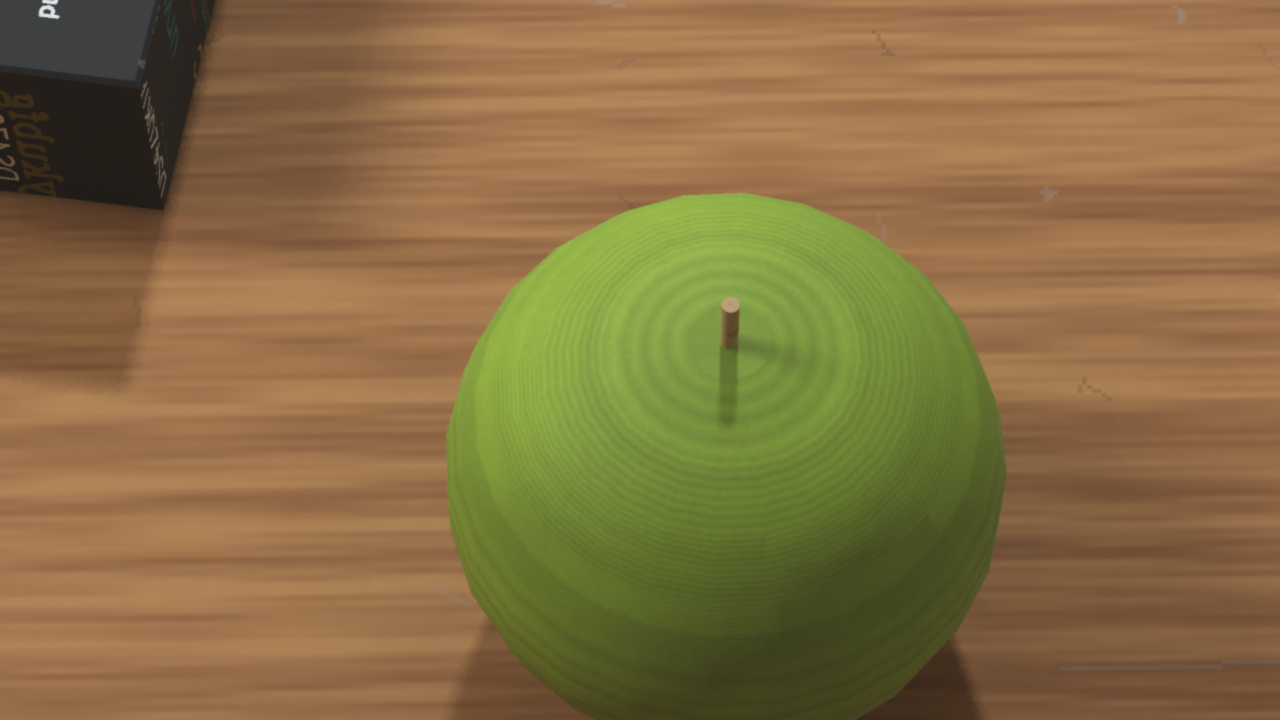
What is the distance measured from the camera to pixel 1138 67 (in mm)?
669

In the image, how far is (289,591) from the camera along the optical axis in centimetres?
62.0

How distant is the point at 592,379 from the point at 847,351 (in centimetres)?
3.6

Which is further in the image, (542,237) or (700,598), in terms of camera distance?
(542,237)

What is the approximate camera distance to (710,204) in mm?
577

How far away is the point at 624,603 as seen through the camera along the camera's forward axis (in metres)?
0.553

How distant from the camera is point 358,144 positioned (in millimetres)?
662

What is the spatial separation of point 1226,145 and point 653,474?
15.7 centimetres

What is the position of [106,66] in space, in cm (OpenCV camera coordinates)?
(-8.4, -4.6, 62.4)

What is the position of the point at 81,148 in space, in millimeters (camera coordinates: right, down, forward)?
(-91, -34, 641)

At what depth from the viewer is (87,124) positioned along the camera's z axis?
635mm

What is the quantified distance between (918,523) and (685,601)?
35 mm

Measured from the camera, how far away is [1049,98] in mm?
666

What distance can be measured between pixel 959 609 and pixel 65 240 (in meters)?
0.172

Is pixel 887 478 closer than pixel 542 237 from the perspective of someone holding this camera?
Yes

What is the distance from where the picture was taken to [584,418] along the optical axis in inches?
21.79

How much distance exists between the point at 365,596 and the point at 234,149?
87mm

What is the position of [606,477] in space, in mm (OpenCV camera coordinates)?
(-5, 16, 550)

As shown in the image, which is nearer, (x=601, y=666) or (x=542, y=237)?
(x=601, y=666)

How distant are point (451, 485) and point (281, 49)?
123mm

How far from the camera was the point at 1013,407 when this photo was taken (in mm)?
636
